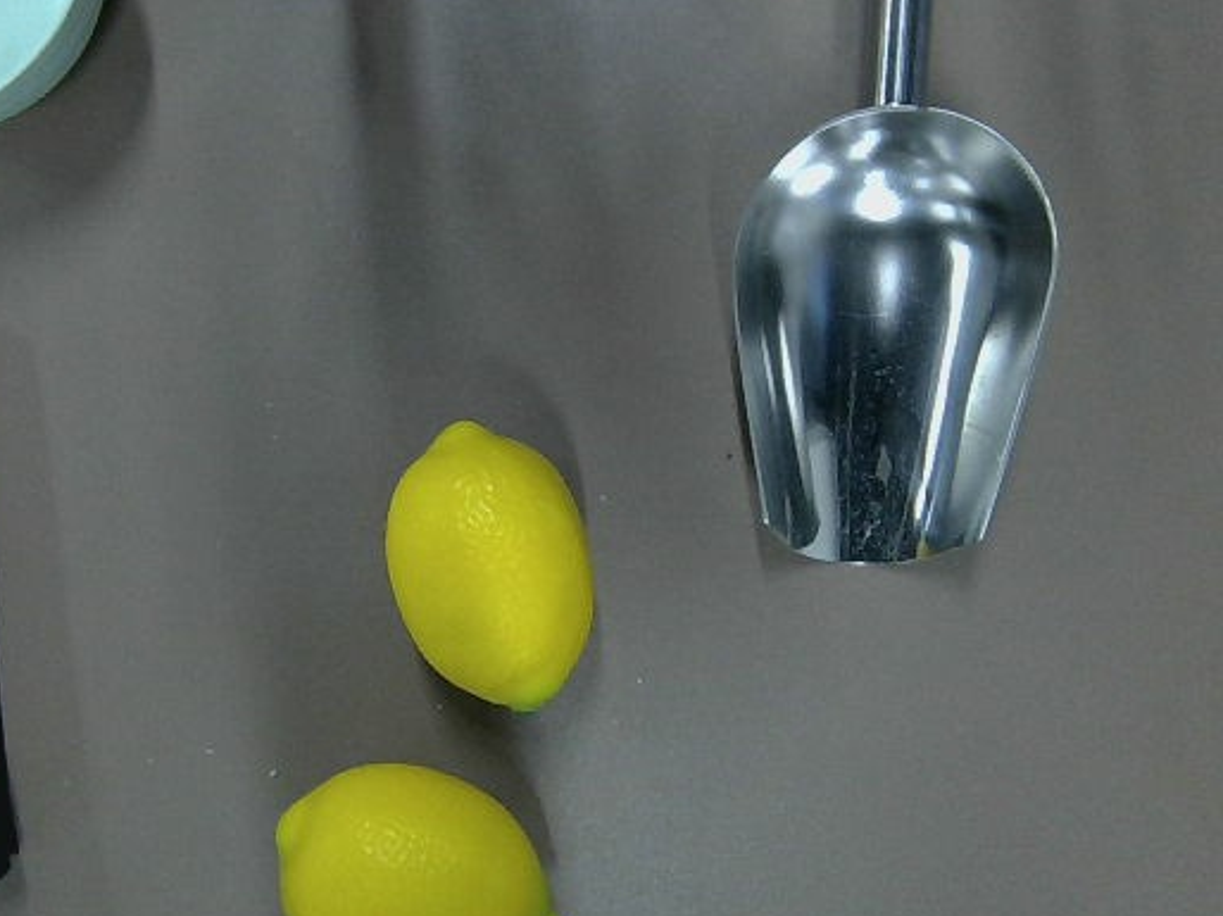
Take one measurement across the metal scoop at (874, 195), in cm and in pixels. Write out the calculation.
Physical span: about 8.5 cm
Edges: (755, 195), (1043, 195)
Apparent span = 1043 - 755 = 288 px
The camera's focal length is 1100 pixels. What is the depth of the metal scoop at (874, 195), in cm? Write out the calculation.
Depth = focal length * physical span / apparent span = 1100 * 8.5 / 288 = 32.5 cm
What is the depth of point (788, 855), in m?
0.37
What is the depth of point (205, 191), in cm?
41.2
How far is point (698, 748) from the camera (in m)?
0.38
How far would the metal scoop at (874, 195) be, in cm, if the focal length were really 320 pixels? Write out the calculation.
Depth = focal length * physical span / apparent span = 320 * 8.5 / 288 = 9.4 cm
